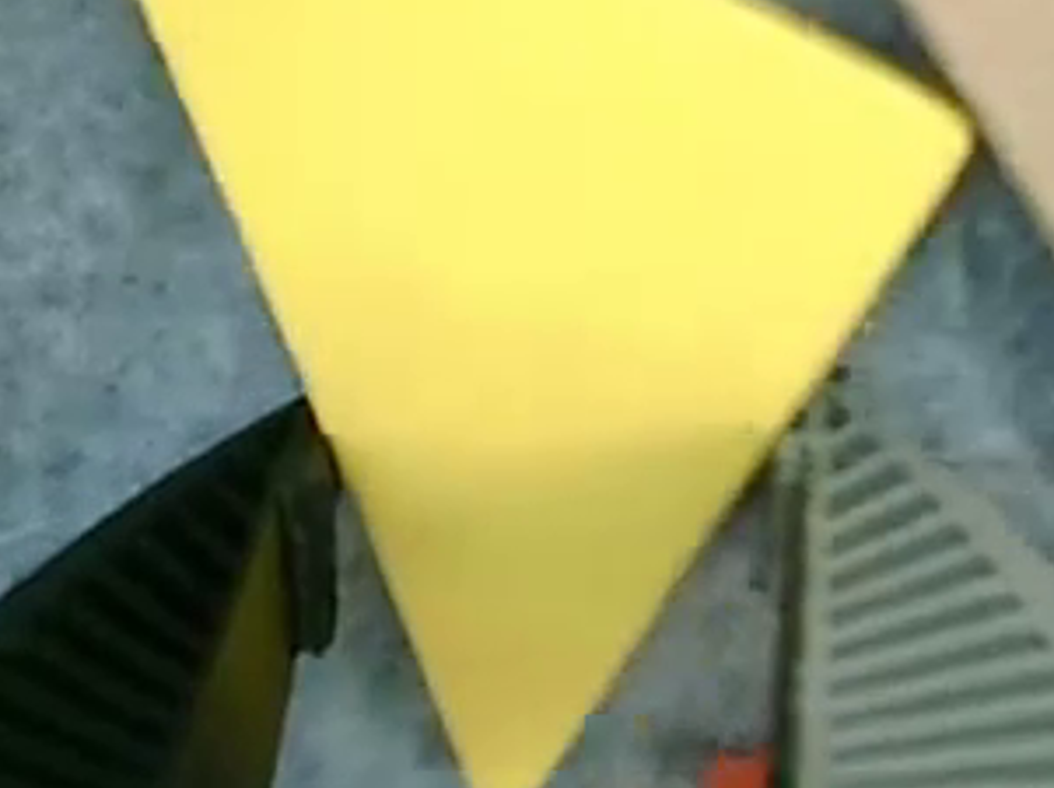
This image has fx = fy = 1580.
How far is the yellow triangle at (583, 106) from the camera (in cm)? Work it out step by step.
True size ≈ 4.1 cm
Opposite edges: (247, 249), (798, 15)
Apparent size = √((798 - 247)² + (249 - 15)²) = 599 px
Distance from the camera = focal length × true size / apparent size = 1580 × 4.1 / 599 = 10.8 cm
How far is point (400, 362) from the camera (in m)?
0.12
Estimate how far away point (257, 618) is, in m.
0.11
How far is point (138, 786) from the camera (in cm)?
8.9
